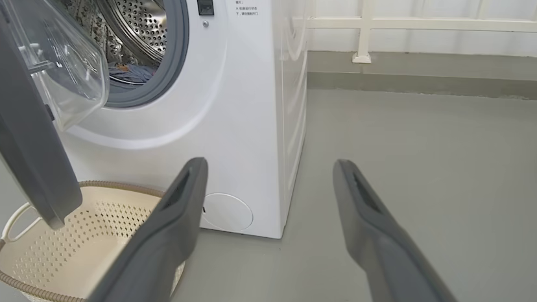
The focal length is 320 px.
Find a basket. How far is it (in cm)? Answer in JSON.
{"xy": [67, 252], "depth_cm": 58.6}
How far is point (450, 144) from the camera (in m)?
0.832
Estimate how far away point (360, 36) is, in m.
1.099
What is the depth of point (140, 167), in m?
0.565
